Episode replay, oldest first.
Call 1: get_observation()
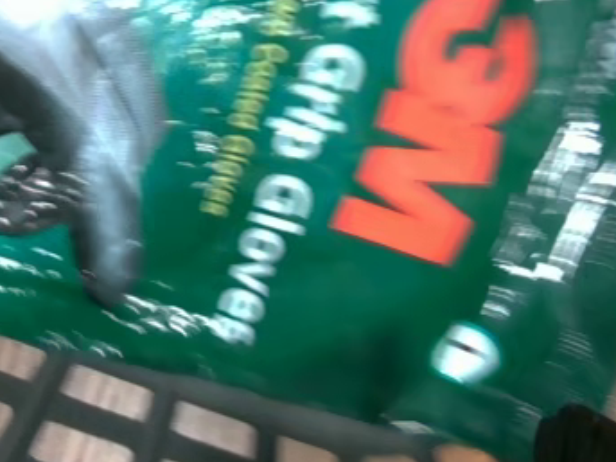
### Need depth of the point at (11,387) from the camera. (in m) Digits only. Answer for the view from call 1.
0.163

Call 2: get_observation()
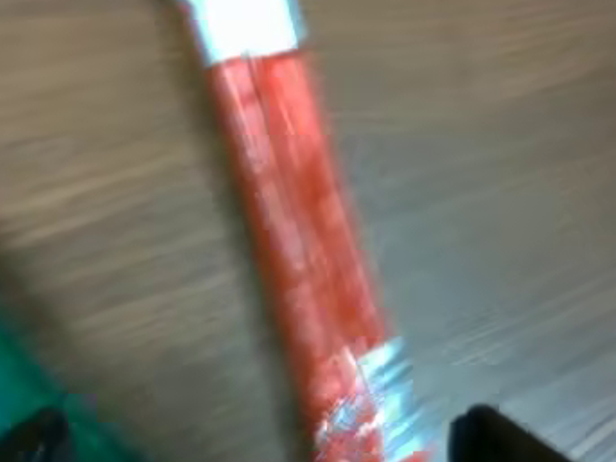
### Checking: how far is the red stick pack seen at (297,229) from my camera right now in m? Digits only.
0.151

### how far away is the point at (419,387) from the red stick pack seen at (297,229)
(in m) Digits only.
0.064

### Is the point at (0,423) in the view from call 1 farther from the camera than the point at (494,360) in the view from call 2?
No

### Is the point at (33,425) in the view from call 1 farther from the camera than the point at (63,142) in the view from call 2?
Yes

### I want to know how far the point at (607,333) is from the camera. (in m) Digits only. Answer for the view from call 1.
0.171

